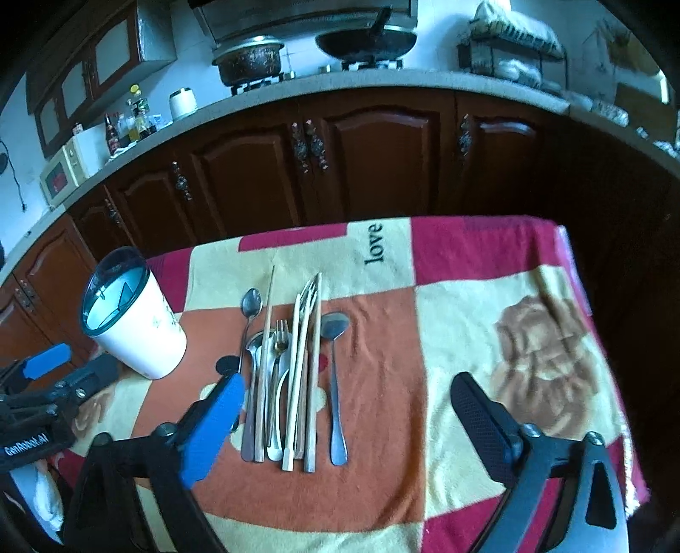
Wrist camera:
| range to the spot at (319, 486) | 18.2 centimetres |
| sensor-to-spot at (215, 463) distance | 19.9 centimetres |
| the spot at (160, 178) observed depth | 63.1 centimetres |
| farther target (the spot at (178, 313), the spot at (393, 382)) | the spot at (178, 313) |
